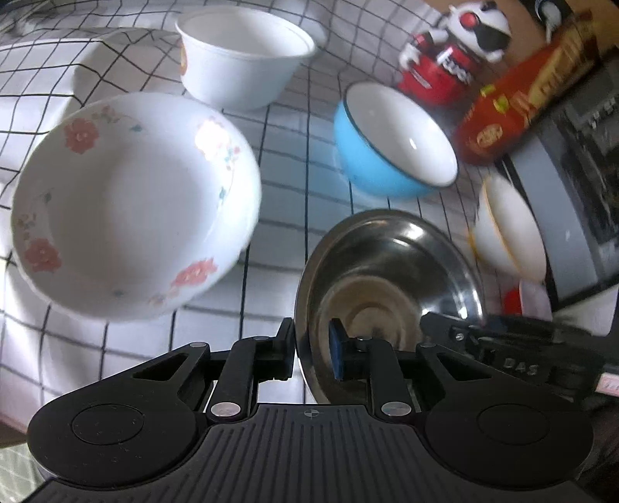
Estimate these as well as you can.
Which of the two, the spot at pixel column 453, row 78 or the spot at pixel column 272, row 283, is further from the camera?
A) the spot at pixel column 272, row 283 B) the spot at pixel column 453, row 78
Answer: B
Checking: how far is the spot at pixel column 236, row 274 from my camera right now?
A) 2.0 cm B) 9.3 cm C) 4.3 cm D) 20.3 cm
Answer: D
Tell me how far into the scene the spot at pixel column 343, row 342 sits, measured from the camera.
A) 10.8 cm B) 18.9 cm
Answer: A
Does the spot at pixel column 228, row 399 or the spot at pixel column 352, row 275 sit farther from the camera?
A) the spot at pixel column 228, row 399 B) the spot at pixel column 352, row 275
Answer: B
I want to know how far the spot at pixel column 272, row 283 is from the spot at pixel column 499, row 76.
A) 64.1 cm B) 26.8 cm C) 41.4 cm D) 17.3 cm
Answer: C
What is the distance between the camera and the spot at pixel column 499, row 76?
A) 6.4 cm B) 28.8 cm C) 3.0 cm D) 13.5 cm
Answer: B
